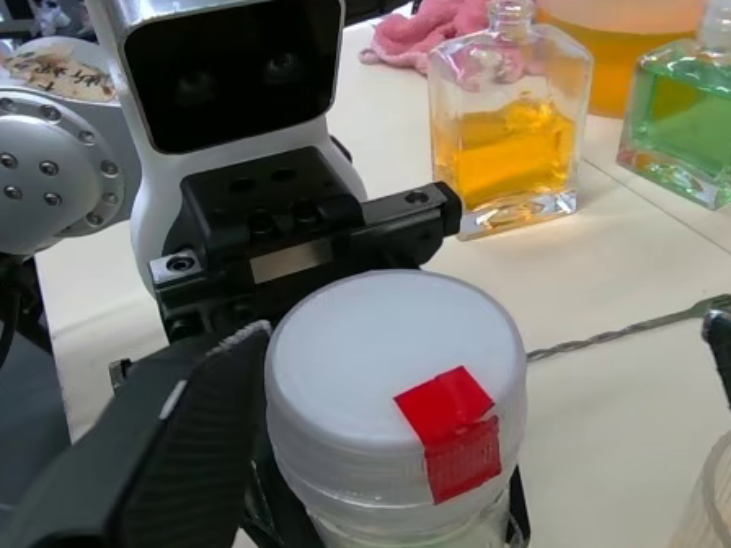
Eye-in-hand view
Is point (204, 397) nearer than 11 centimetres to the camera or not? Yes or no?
Yes.

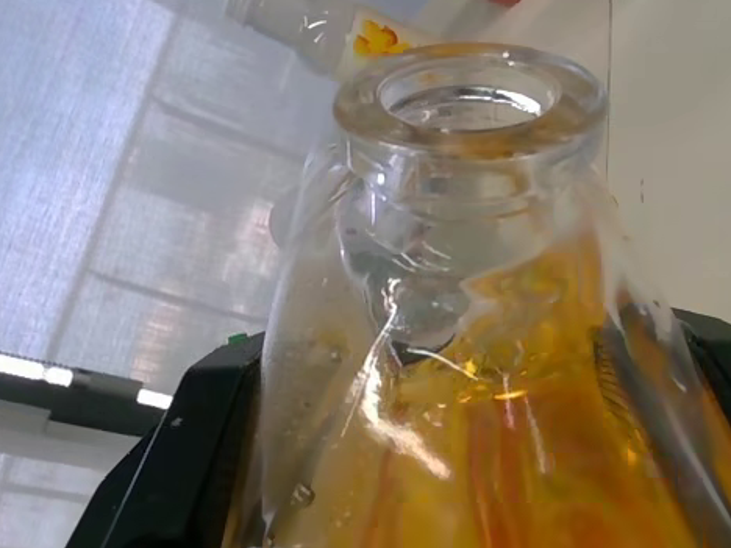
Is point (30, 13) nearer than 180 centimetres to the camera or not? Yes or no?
Yes.

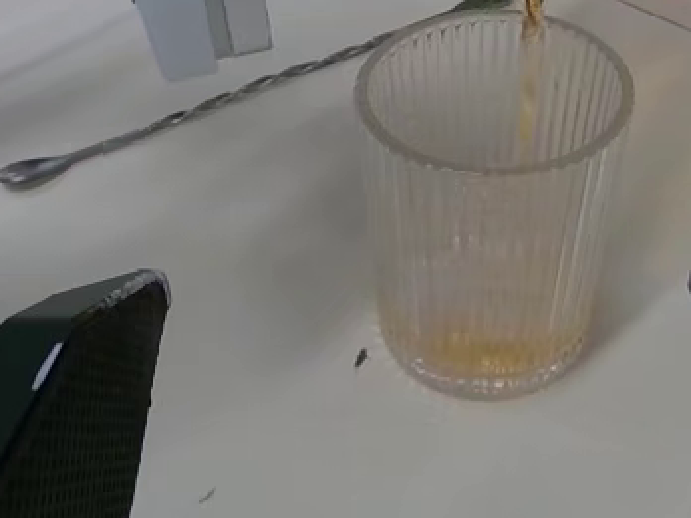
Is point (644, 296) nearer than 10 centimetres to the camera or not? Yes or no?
No.

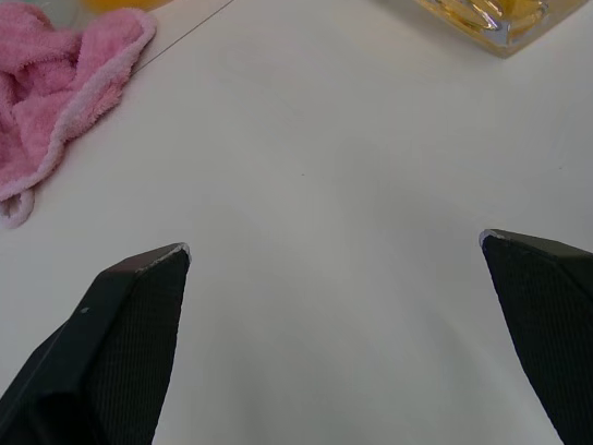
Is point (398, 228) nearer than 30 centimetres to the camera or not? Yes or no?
Yes.

